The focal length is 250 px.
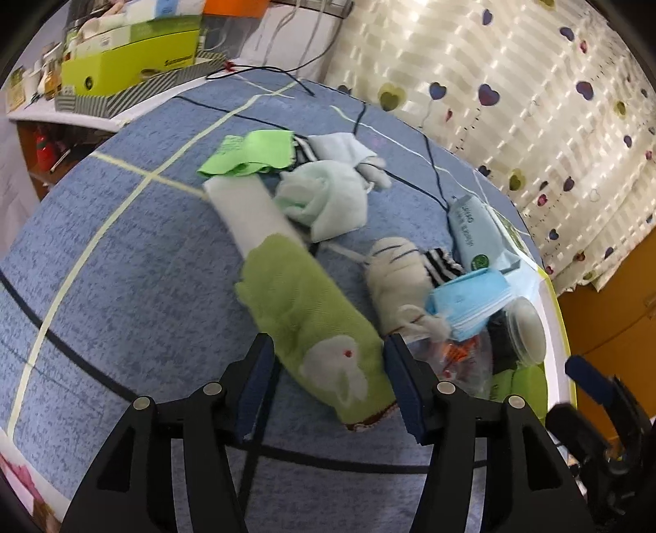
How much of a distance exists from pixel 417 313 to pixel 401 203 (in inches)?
7.75

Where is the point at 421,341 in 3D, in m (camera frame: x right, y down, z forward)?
(0.076, 0.053, 0.188)

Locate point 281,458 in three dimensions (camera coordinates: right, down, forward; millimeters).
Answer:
(-25, 104, 113)

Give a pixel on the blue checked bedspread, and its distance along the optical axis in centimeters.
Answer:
(123, 254), 13.5 centimeters

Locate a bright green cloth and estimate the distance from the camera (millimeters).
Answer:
[250,154], 199 millimeters

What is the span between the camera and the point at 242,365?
3.53 inches

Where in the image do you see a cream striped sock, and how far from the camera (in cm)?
[397,279], 16.6 cm

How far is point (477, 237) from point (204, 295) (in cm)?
28.5

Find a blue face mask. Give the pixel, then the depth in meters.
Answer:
(471, 301), 0.137 meters

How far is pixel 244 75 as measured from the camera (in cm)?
36.4

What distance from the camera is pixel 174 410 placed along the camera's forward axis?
2.59 inches

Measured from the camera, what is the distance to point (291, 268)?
12.5 cm

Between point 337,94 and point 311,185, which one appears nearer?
point 311,185

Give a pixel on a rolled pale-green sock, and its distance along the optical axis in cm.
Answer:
(323,200), 17.8 cm

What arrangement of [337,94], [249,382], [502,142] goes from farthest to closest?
[502,142] > [337,94] > [249,382]

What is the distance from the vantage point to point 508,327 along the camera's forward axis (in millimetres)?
175

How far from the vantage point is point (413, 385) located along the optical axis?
0.260 feet

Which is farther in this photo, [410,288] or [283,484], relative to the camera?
[410,288]

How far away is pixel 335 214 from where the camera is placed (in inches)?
7.23

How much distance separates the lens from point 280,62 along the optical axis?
502 mm

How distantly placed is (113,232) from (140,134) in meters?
0.149

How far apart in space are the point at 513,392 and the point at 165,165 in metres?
0.366
